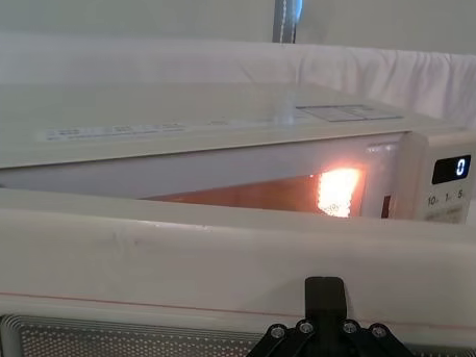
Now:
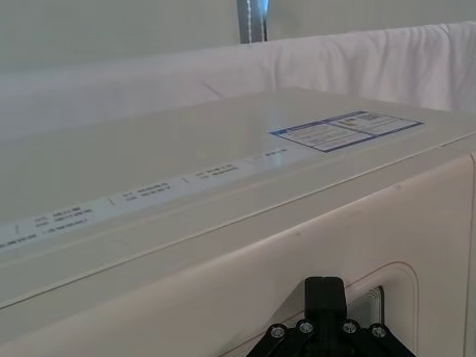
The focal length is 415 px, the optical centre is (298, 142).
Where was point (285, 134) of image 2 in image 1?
[305, 109]
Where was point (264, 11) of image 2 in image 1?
[296, 18]
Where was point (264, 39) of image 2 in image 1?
[292, 40]
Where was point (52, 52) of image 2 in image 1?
[118, 25]
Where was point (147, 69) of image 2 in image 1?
[201, 50]
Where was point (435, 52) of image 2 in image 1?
[436, 76]
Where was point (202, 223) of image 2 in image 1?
[253, 140]
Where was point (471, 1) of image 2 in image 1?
out of view
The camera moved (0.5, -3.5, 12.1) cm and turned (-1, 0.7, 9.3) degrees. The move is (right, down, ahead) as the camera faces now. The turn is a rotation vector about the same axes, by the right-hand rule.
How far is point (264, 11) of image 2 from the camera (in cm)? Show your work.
Match in image 1: (296, 18)
Lens distortion: small
With the camera's turn undone = (296, 18) rotated by (1, -0.7, -9.3) degrees = (270, 12)
Parallax in x = 270 − 264 = 6 px, too small to triangulate
Depth ≈ 80.0 cm
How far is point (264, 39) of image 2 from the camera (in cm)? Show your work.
Match in image 1: (292, 40)
Lens distortion: small
With the camera's turn undone = (292, 40) rotated by (1, -0.7, -9.3) degrees = (270, 35)
Parallax in x = 270 − 264 = 6 px, too small to triangulate
Depth ≈ 81.1 cm
